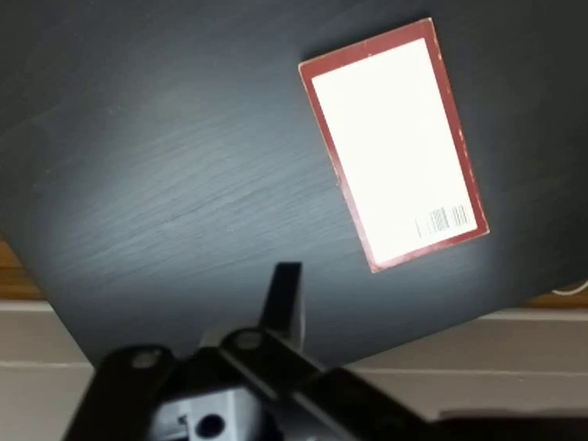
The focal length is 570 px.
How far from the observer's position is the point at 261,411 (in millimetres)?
111

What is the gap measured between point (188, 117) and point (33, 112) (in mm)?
127

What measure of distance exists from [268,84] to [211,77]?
0.152 feet

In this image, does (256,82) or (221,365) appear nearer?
(221,365)

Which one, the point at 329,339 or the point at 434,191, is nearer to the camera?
the point at 434,191

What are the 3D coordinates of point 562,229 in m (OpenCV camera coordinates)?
(0.235, 0.008, 0.483)

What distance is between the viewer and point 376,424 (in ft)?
0.274

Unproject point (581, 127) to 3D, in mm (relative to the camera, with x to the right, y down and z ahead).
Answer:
(234, -76, 450)

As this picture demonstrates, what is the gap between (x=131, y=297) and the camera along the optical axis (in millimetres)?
551

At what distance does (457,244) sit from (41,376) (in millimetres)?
651

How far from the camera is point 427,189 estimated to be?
483mm

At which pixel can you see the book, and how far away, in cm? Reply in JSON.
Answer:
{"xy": [397, 149], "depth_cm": 47.2}

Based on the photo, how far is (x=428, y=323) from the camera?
53.0 cm

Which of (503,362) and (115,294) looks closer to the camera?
(115,294)

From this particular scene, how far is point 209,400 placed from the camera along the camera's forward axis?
0.113 m

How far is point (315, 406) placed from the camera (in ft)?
0.290

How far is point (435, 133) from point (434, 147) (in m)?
0.012

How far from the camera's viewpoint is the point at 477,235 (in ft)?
1.618
